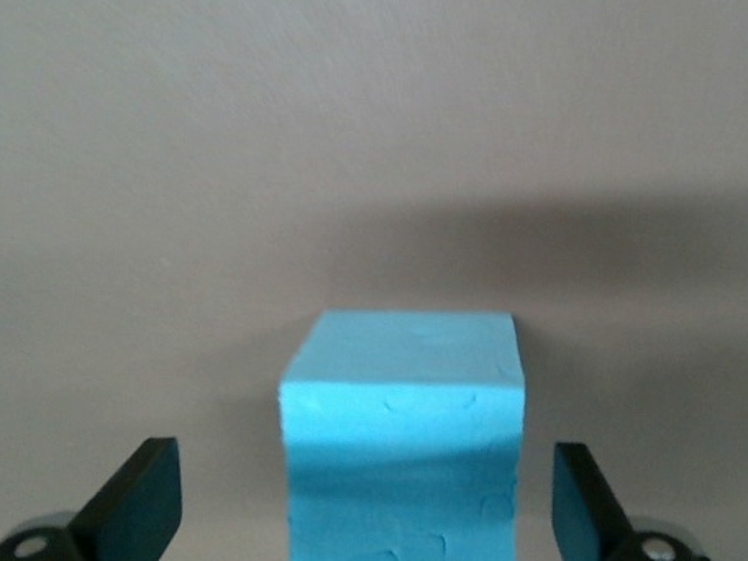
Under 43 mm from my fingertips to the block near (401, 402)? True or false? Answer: True.
